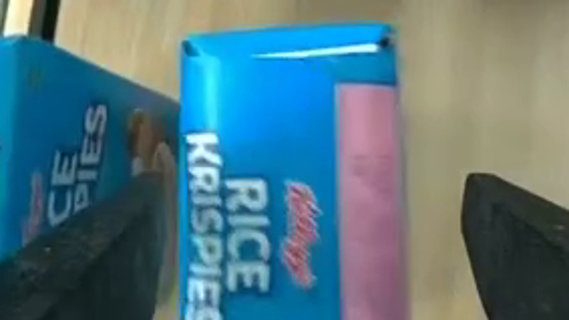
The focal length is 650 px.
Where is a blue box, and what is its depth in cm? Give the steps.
Pixel: (282, 220)
Opposite edges: (179, 232), (403, 232)
Size in the image = 403 - 179 = 224 px
Actual size ~ 3.7 cm
Distance from the camera = focal length * actual size / size in the image = 650 * 3.7 / 224 = 10.7 cm
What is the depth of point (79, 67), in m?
0.150
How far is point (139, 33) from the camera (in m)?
0.246
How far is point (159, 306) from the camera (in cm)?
22.9
